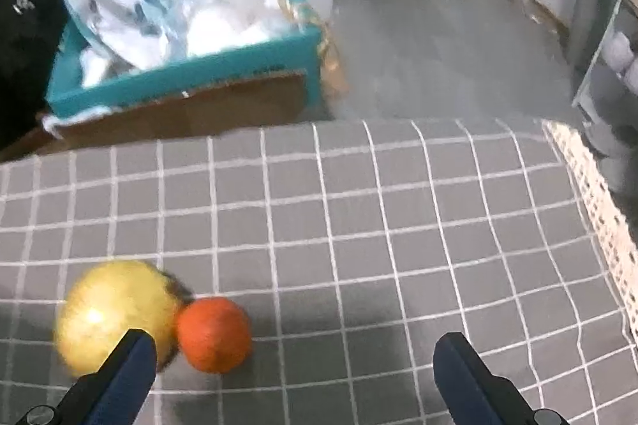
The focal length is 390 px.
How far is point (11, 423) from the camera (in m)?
0.200
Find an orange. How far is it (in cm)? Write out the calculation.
Location: (214, 331)
Endpoints: (210, 298), (217, 373)
Span in the image = sqrt((217 - 210)^2 + (373 - 298)^2) = 75 px
Actual span: about 4.3 cm
Distance from the camera = focal length * actual span / span in the image = 390 * 4.3 / 75 = 22.4 cm
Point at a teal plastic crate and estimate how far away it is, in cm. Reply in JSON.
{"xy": [296, 52], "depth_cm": 43.8}
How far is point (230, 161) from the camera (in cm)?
28.9
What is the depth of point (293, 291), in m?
0.259
